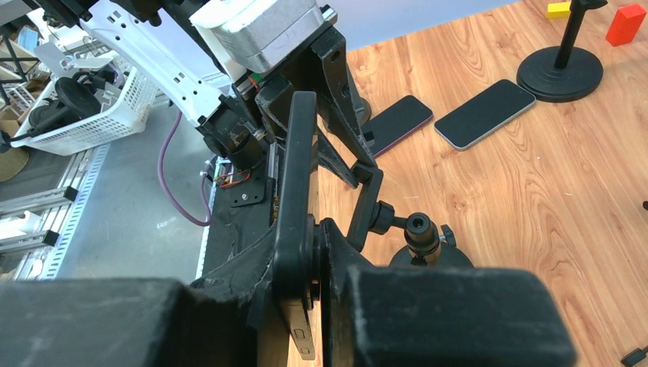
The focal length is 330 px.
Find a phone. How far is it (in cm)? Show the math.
Location: (500, 103)
Endpoints: (445, 139), (522, 89)
Size in the image = √((522 − 445)² + (139 − 89)²) = 92 px
Physical size ≈ 14.8 cm
Depth = focal length × physical size ÷ size in the image = 330 × 14.8 ÷ 92 = 53.1 cm
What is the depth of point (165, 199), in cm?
66.0
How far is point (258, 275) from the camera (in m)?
0.080
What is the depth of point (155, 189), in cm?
68.5
